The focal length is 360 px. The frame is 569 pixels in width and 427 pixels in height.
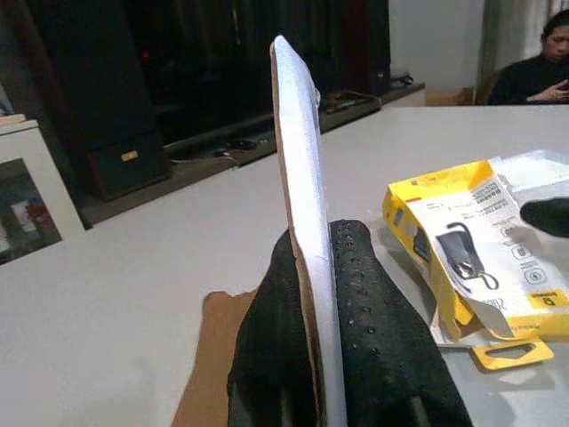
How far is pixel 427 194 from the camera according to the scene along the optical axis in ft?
1.173

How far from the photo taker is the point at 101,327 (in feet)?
1.150

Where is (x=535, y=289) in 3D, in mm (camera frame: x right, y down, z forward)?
(175, 54, 247)

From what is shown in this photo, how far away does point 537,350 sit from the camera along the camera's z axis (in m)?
0.230

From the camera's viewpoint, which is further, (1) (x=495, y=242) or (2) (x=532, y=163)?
(2) (x=532, y=163)

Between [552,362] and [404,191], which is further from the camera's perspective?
[404,191]

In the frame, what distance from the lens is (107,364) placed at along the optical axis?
0.994 feet

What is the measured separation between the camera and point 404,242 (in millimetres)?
340

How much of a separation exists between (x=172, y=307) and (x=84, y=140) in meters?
0.786

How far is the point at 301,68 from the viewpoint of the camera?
0.081 m

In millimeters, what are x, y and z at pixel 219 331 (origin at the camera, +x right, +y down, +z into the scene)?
(-58, 105, 314)

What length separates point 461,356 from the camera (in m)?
0.247

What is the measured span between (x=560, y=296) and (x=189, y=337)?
28.6 centimetres

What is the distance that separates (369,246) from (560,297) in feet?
0.773

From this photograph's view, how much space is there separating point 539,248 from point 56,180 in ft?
3.309

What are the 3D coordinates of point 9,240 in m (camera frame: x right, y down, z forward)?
(-0.709, 0.073, 0.912)

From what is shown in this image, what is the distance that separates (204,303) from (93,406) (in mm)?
123

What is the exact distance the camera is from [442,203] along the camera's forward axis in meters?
0.340

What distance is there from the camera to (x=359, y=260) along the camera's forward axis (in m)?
0.072

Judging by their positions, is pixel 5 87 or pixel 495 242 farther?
pixel 5 87

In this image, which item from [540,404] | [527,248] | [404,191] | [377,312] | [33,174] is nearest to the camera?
[377,312]

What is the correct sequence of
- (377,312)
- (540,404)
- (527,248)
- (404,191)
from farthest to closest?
(404,191) > (527,248) > (540,404) > (377,312)

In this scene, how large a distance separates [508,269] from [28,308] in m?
0.494
